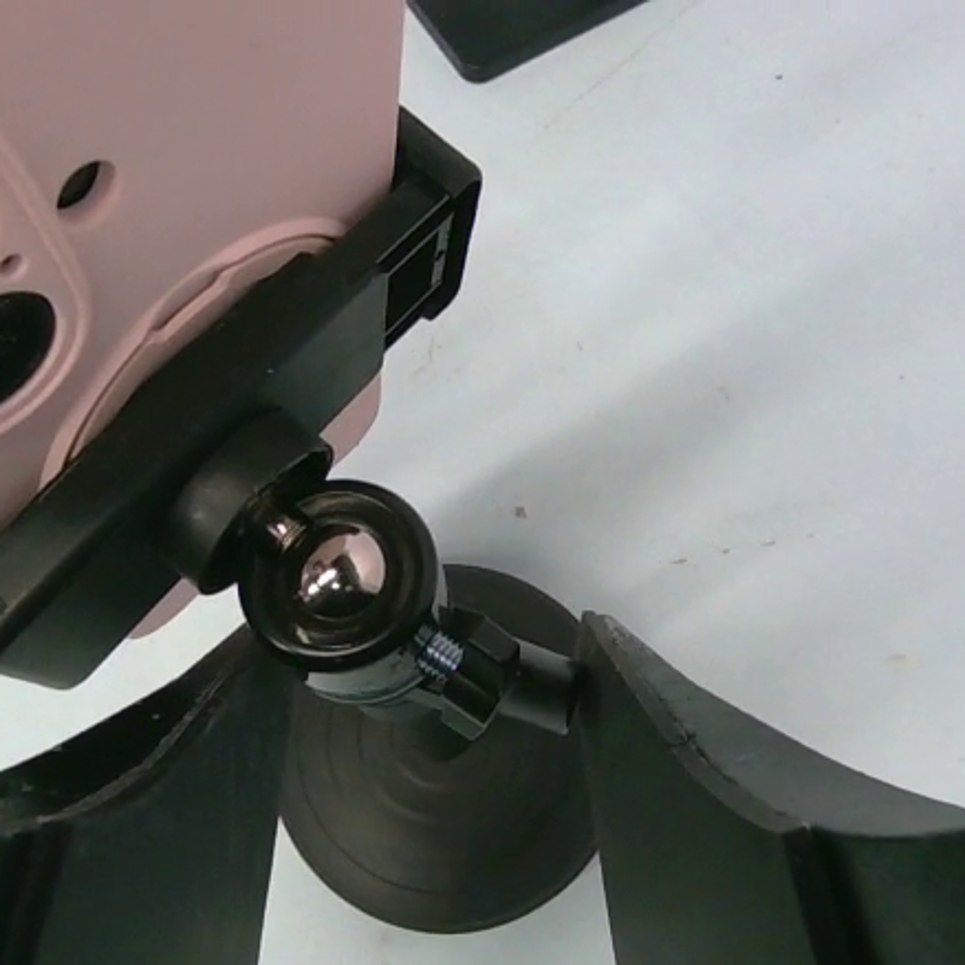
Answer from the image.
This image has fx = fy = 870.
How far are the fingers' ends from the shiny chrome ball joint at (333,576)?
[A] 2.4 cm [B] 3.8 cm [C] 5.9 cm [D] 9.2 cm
B

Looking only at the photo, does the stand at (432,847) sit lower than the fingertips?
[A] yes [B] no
A

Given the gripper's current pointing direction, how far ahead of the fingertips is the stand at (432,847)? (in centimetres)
1.0 cm

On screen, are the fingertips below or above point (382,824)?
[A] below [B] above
B

